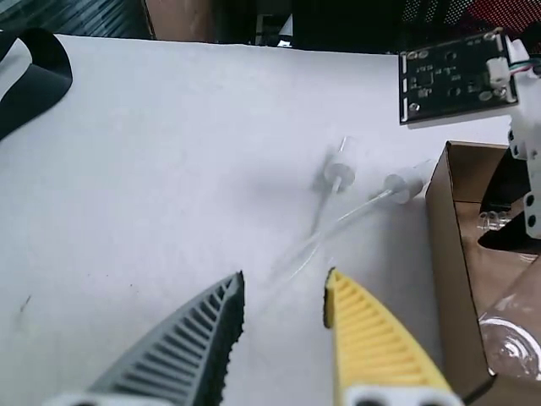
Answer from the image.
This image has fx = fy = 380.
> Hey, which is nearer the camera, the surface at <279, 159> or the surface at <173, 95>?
the surface at <279, 159>
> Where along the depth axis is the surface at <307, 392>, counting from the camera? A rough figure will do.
approximately 194 millimeters
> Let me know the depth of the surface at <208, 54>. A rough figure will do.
approximately 369 millimeters
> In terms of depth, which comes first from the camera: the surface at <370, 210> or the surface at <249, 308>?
the surface at <249, 308>
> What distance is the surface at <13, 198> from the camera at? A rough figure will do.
approximately 261 millimeters
